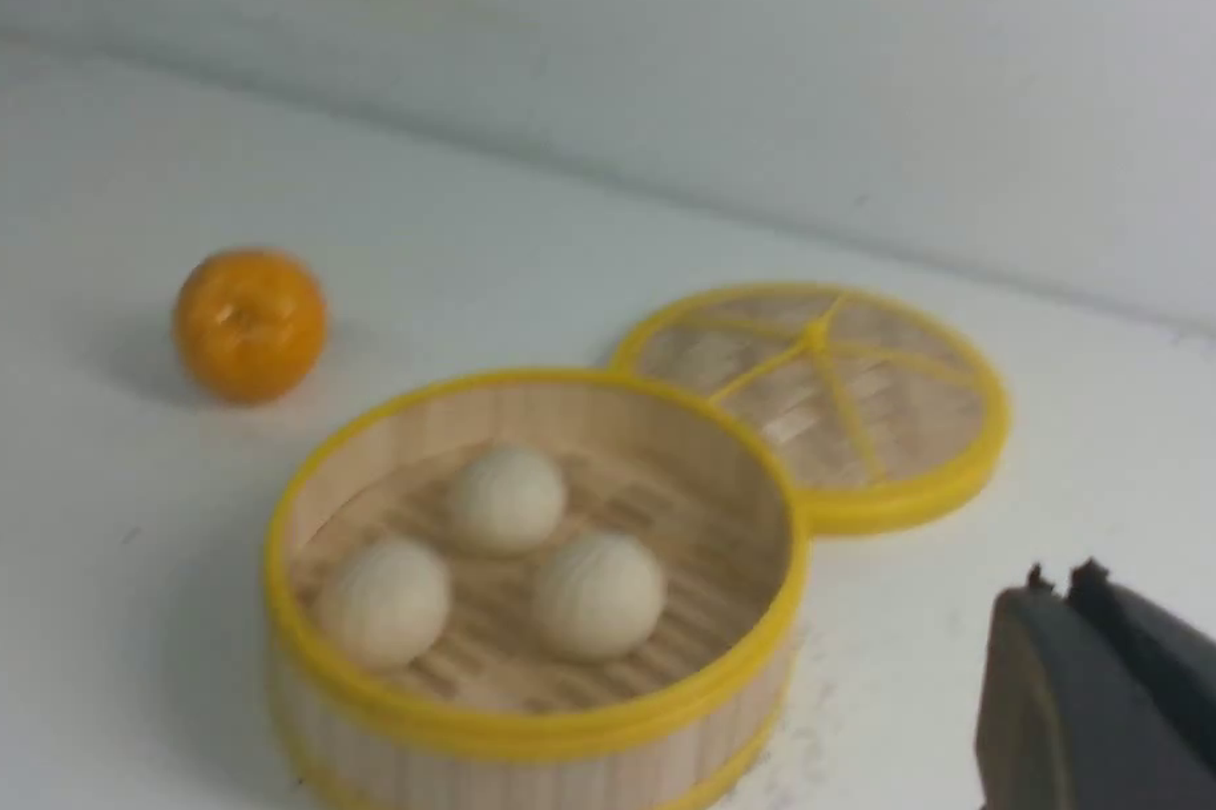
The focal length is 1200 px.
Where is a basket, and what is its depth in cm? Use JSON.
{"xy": [510, 729], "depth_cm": 39.4}
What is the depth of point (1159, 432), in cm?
66.5
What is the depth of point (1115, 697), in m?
0.09
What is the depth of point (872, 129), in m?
0.80
